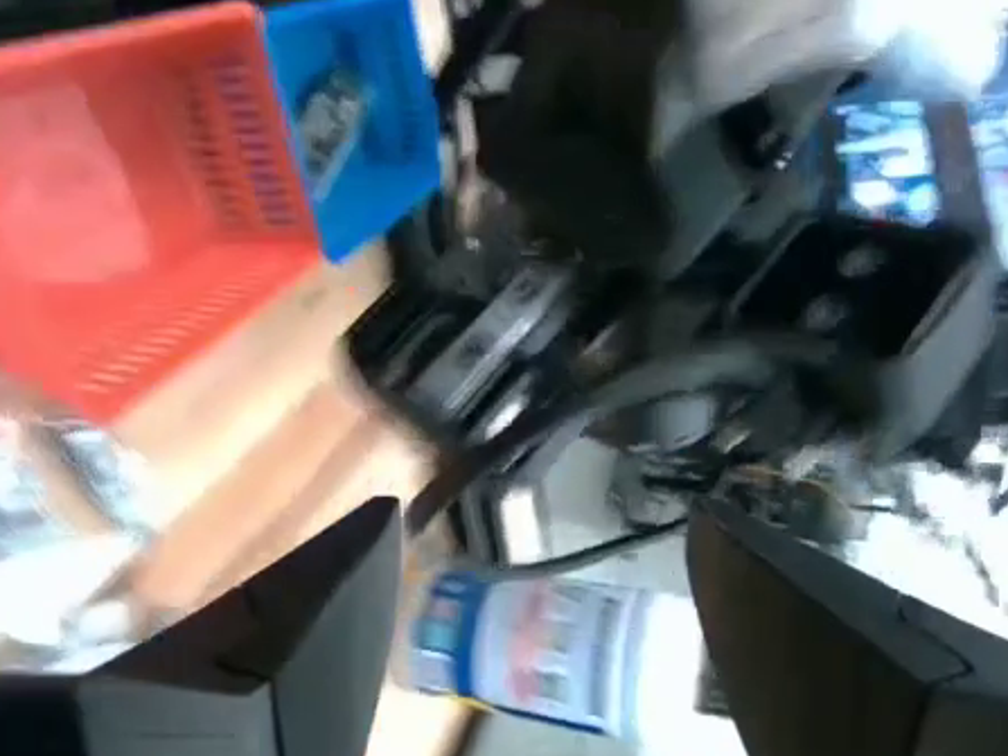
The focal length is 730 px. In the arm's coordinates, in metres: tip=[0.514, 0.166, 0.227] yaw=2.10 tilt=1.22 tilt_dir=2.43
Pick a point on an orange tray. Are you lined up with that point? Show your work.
Orange tray: at (82, 154)
Where the gripper would land if lowered vertically: left of the picture
Offset right in the picture ≈ 0.109 m
Offset up in the picture ≈ 0.105 m
Picture right, in the arm's axes = (cos(yaw), sin(yaw)) = (cos(2.10), sin(2.10)) = (-0.505, 0.863)
Picture up, in the arm's axes = (-sin(yaw), cos(yaw)) = (-0.863, -0.505)
Move = offset right * picture right + offset up * picture up = 0.109 * (-0.505, 0.863) + 0.105 * (-0.863, -0.505) = (-0.146, 0.041) m
Target = tip + move = (0.514, 0.166) + (-0.146, 0.041) = (0.368, 0.207) m
Length of the move = sqrt((-0.146)^2 + 0.041^2) = 0.152 m
Lined up (within 0.02 m)? 0.152 >= 0.02, so no
